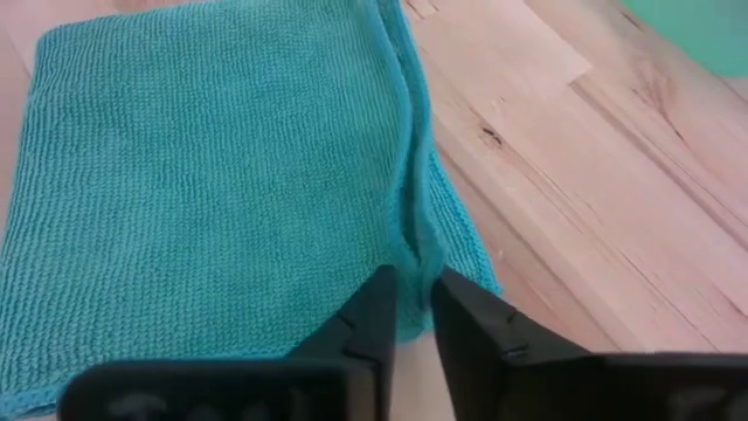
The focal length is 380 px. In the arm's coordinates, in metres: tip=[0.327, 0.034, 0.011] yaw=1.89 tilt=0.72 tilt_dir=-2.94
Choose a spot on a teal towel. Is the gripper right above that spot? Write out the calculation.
Teal towel: pixel (231, 179)
Spot straight below the gripper: (402, 286)
Gap right in the image: about -0.060 m
Gap up in the image: about 0.037 m
Image right, in the arm's axes = (cos(yaw), sin(yaw)) = (cos(1.89), sin(1.89)) = (-0.314, 0.949)
Image up, in the arm's axes = (-sin(yaw), cos(yaw)) = (-0.949, -0.314)
Move = gap right * image right + gap up * image up = -0.060 * (-0.314, 0.949) + 0.037 * (-0.949, -0.314) = (-0.016, -0.069) m
Target = tip + move = (0.327, 0.034) + (-0.016, -0.069) = (0.311, -0.035) m
Length of the move = sqrt((-0.016)^2 + (-0.069)^2) = 0.071 m
Lined up (within 0.02 m)? 0.071 >= 0.02, so no
